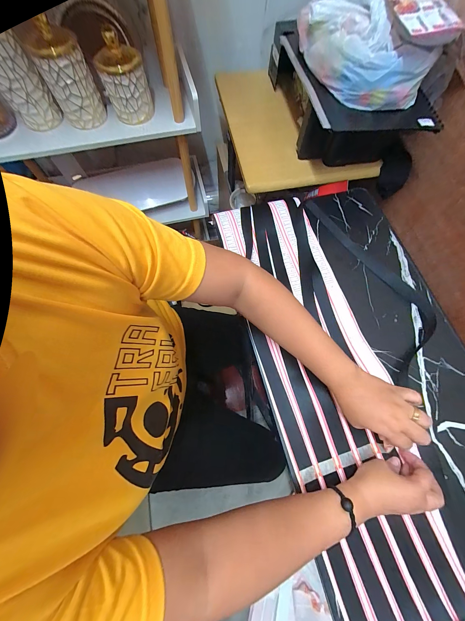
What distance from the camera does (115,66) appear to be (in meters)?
0.568

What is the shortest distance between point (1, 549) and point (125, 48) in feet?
3.058

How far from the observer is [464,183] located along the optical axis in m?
0.500

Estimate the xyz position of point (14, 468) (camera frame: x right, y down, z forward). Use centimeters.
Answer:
(-16.0, 11.6, 17.4)

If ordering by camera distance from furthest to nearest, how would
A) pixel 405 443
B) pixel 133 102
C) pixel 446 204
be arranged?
pixel 133 102, pixel 446 204, pixel 405 443

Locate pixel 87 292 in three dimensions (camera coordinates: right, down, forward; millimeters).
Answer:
(-120, -15, 197)

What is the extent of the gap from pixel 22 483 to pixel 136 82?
2.678 ft

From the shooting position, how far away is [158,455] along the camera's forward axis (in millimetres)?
277

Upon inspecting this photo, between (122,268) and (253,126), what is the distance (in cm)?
62.4

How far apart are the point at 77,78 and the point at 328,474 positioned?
38.76 inches

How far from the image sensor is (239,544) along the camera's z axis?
0.276m

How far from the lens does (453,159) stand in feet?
1.684

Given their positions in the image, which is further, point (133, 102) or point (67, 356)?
point (133, 102)

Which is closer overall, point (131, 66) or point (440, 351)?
point (440, 351)

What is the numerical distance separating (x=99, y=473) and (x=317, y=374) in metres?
0.291

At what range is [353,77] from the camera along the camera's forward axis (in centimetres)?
42.8

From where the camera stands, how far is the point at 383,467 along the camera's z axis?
347 mm

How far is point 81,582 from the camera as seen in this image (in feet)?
0.638

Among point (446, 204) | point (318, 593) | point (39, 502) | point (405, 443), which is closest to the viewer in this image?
point (39, 502)

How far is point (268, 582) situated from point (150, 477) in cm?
17.4

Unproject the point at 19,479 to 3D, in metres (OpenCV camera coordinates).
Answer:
(-0.157, 0.124, 0.175)

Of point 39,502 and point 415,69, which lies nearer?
point 39,502

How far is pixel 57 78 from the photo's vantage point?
552 millimetres
